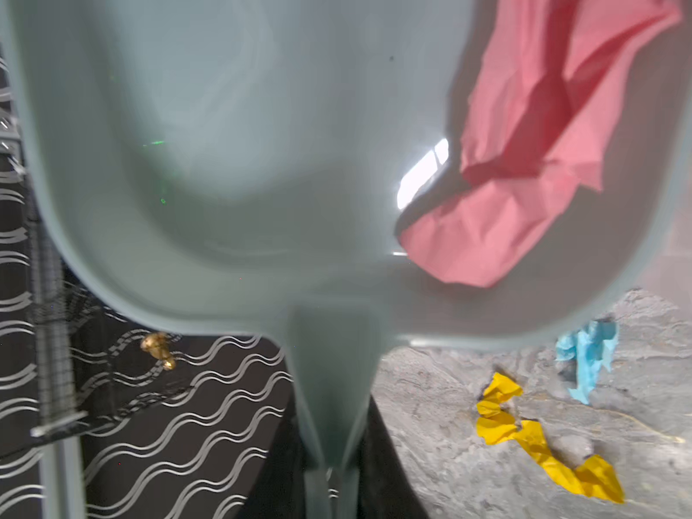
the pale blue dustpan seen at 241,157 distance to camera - 8 cm
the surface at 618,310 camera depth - 28 cm
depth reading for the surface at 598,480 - 30 cm
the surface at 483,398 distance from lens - 38 cm
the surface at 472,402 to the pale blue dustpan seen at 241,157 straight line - 42 cm
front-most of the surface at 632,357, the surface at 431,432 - The surface at 632,357
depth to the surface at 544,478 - 34 cm
